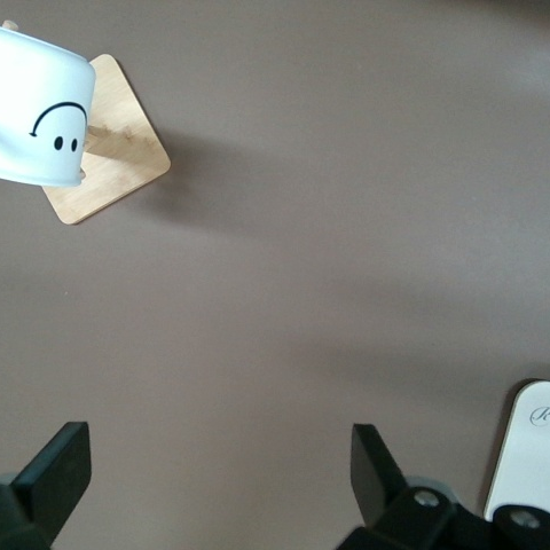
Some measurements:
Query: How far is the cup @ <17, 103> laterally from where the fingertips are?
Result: left 13.1 cm
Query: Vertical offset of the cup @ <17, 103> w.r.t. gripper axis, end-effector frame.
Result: up 16.0 cm
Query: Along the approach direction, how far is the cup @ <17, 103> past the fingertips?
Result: 12.0 cm
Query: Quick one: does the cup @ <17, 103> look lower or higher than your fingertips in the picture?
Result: higher
